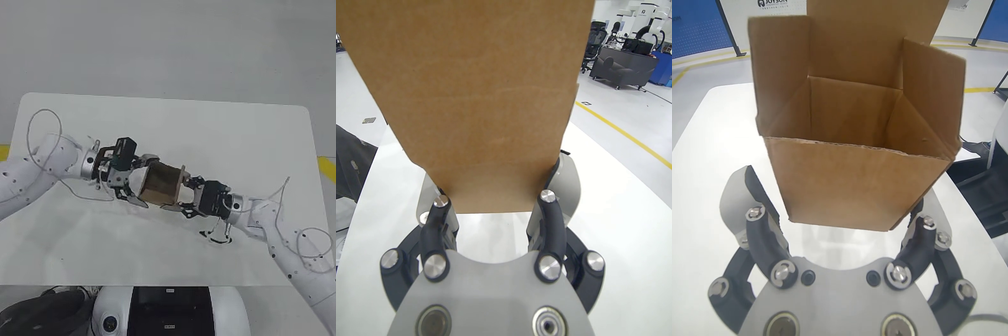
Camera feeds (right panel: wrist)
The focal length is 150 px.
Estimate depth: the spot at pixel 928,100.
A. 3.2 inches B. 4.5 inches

A.

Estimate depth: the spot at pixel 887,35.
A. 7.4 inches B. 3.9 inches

B.

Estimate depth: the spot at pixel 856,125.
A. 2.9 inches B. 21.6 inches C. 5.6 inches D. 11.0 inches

C.

